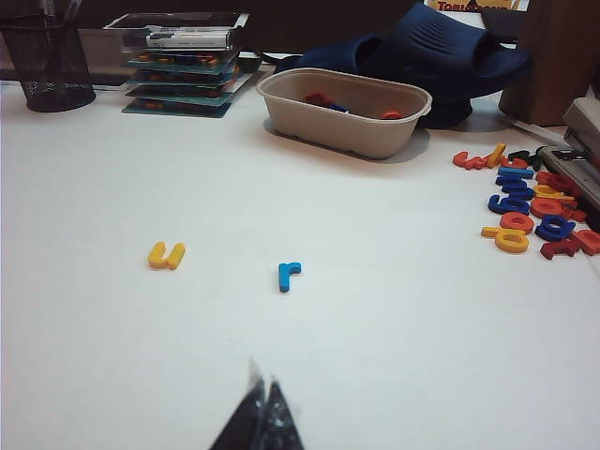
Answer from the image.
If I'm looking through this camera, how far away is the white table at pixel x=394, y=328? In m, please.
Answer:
The depth of the white table at pixel x=394, y=328 is 0.266 metres.
